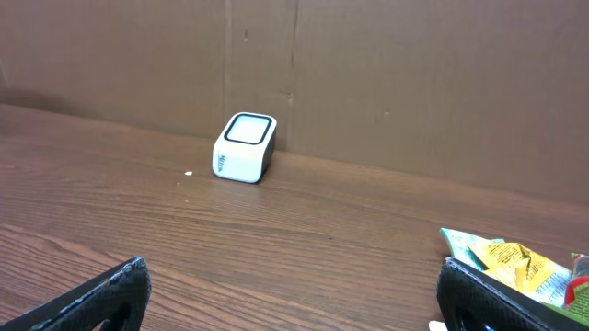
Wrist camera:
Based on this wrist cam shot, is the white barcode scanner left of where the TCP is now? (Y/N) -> Y
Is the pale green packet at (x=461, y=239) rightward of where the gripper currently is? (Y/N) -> Y
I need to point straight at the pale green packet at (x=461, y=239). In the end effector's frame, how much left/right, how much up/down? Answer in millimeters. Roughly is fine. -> 204 mm right / 160 mm down
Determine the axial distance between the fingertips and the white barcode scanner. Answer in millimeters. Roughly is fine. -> around 408 mm
